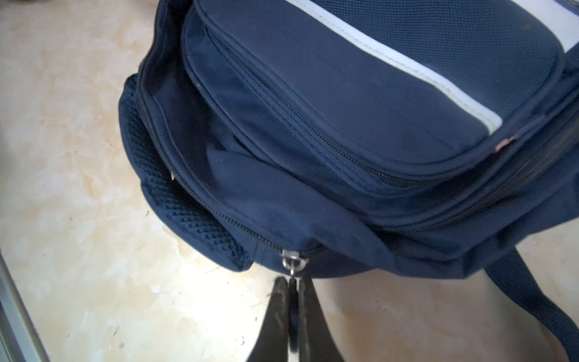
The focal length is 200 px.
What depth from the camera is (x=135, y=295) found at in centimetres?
15.4

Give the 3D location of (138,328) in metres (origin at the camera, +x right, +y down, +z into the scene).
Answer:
(-0.109, 0.100, 0.147)

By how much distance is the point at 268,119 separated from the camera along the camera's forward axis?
117 millimetres

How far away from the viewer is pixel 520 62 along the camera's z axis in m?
0.10

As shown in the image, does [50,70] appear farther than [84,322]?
Yes

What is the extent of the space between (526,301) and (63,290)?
324mm

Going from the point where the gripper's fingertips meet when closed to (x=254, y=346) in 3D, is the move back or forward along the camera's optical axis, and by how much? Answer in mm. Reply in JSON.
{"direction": "back", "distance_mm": 32}

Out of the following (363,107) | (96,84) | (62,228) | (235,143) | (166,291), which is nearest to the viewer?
(363,107)

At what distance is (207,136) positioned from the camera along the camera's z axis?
126 mm

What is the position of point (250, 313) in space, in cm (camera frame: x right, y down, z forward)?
(-2.7, 8.7, 14.1)

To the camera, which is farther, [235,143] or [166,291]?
[166,291]

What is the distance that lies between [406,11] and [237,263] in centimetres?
16.4

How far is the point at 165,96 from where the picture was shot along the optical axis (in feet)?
0.42

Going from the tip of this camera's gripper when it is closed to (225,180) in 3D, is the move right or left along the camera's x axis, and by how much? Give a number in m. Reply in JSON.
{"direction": "left", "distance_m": 0.036}

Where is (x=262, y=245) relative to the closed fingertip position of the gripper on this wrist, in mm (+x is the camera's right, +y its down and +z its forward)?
(-15, -17, 19)

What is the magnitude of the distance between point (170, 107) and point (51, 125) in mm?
201

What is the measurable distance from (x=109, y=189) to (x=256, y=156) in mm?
160

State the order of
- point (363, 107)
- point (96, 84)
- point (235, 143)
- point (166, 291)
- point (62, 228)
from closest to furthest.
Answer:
1. point (363, 107)
2. point (235, 143)
3. point (166, 291)
4. point (62, 228)
5. point (96, 84)

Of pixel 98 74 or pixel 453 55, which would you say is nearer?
pixel 453 55

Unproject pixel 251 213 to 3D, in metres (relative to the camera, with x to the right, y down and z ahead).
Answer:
(-0.019, 0.016, 0.106)

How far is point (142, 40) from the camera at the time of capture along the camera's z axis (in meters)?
0.24

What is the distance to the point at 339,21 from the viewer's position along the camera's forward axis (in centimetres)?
11.4

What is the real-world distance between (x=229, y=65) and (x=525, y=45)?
0.15 m

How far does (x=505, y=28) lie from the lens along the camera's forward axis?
3.93 inches

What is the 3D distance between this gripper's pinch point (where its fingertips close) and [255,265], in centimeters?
6.1

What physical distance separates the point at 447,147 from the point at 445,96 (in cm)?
2.5

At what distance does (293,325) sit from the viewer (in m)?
0.08
